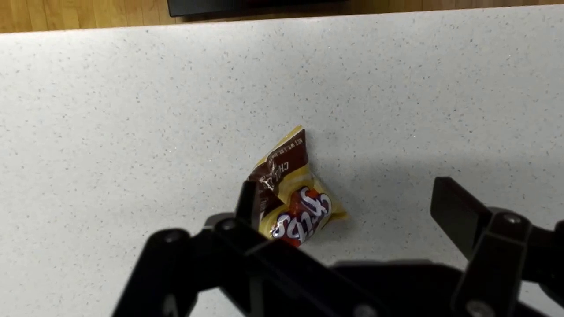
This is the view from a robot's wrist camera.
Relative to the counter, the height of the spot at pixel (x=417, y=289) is 28.6 cm.
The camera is 36.1 cm above the counter.
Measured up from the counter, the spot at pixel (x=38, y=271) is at 0.0 cm.
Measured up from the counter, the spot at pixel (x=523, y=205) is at 0.0 cm.
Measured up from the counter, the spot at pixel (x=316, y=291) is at 29.3 cm.
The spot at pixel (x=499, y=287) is 29.4 cm above the counter.
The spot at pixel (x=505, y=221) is 25.8 cm above the counter.
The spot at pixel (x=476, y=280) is 29.1 cm above the counter.
